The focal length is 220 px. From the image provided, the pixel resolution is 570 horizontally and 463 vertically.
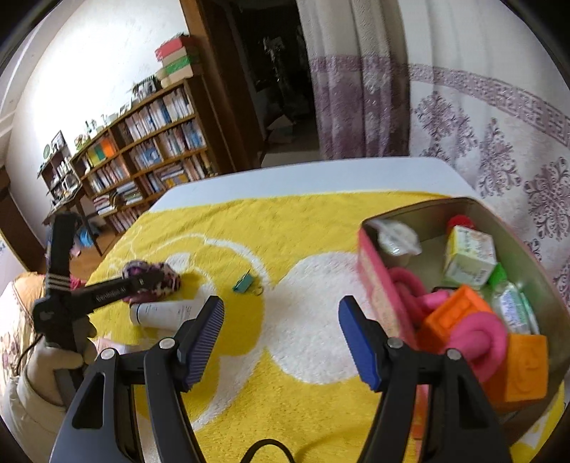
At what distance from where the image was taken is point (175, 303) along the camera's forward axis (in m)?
0.236

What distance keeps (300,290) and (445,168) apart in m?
0.426

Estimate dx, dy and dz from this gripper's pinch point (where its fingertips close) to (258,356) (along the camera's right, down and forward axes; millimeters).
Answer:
(-22, 67, 52)

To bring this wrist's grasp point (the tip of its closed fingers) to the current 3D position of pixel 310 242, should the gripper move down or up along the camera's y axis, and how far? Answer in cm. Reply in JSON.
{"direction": "up", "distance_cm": 3.8}

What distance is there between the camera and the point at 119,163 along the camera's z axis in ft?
4.648

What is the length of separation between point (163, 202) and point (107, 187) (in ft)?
5.772

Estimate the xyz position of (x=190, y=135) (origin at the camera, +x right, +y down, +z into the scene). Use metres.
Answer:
(-0.629, -0.745, 1.294)

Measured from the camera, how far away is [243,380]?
6.49 inches

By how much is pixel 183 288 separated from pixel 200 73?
1.482 metres

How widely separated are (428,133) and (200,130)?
4.273ft

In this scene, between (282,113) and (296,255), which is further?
(282,113)

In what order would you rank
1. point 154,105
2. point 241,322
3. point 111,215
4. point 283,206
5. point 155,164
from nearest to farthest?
point 241,322, point 283,206, point 154,105, point 155,164, point 111,215

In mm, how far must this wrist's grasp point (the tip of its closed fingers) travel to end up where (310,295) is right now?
98

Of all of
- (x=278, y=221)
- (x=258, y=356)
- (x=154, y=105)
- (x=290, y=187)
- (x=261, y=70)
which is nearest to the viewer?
(x=258, y=356)

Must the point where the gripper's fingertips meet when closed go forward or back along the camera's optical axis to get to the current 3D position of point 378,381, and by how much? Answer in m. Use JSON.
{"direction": "back", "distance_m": 0.068}

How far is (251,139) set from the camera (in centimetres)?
185.6

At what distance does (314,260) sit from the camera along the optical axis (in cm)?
25.6

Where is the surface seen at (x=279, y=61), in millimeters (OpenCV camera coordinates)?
(-26, -2971, 2650)

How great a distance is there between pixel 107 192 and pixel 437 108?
8.000 feet

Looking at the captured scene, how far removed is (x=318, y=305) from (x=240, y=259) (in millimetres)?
125

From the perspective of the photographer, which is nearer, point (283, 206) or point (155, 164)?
point (283, 206)

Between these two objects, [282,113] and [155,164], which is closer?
[155,164]

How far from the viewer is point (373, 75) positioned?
40.8cm

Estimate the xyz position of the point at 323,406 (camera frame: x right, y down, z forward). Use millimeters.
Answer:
(33, 128, 134)

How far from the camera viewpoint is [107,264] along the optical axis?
0.365 m

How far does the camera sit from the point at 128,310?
0.254m

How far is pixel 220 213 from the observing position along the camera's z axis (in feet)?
1.302
